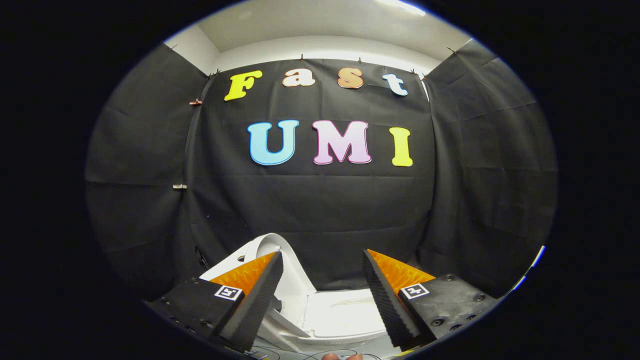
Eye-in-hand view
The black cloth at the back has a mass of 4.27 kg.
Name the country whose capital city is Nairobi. Kenya
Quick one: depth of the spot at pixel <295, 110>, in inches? 35.9
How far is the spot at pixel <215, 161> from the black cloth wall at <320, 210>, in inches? 28.6
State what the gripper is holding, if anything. Nothing; its fingers are open.
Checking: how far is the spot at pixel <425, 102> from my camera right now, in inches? 39.5
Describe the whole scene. A two-fingered gripper with orange and black fingers faces an area enclosed by black cloth. Colourful letters spelling "Fast UMI" are fixed to the cloth at the back. A white, curved object sits below them, between and behind the gripper's fingers.
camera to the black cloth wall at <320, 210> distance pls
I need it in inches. 34.7
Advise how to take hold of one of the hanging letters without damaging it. Grip it gently by its edges.
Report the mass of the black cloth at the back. The black cloth at the back has a mass of 4.27 kg.
